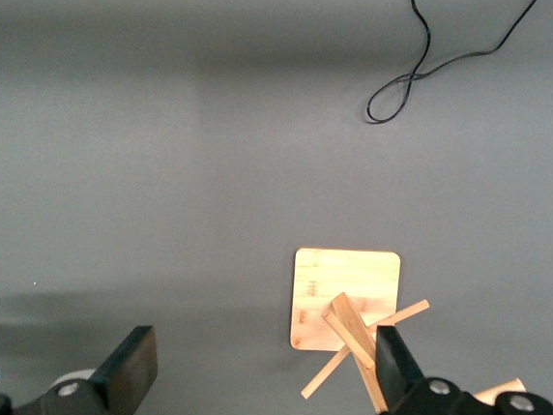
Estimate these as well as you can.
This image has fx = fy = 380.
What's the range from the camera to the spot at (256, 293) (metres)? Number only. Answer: 0.582
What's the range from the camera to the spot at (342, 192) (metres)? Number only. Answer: 0.568
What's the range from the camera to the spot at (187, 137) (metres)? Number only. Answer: 0.560
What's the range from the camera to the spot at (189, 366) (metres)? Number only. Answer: 0.592
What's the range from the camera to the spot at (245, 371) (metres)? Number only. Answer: 0.594
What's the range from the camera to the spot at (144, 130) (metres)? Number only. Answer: 0.559
